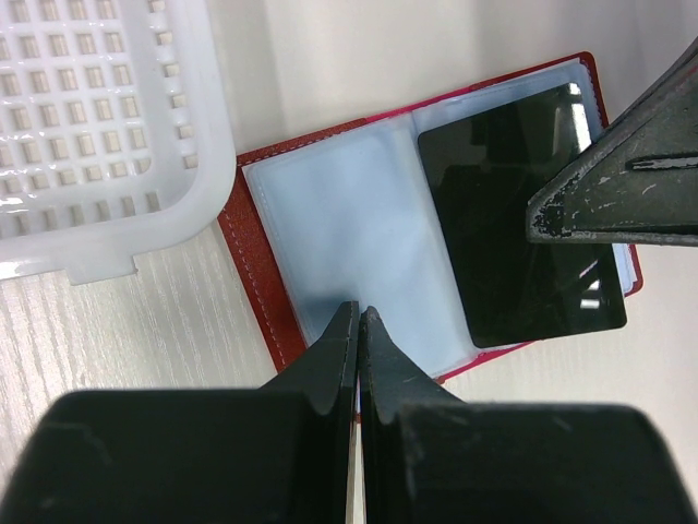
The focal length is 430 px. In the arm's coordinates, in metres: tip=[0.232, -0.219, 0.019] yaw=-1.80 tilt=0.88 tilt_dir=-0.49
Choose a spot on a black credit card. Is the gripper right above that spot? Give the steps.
Black credit card: pixel (527, 292)
Spot straight below the gripper: (351, 314)
Offset right in the picture ≈ 0.066 m
Offset up in the picture ≈ 0.007 m
Picture right, in the arm's axes = (cos(yaw), sin(yaw)) = (cos(-1.80), sin(-1.80)) = (-0.227, -0.974)
Picture up, in the arm's axes = (-sin(yaw), cos(yaw)) = (0.974, -0.227)
Move = offset right × picture right + offset up × picture up = 0.066 × (-0.227, -0.974) + 0.007 × (0.974, -0.227) = (-0.008, -0.066) m
New position = tip + move = (0.232, -0.219) + (-0.008, -0.066) = (0.224, -0.285) m
Length of the move = √((-0.008)² + (-0.066)²) = 0.066 m
Lined up (within 0.02 m)? 0.066 ≥ 0.02, so no
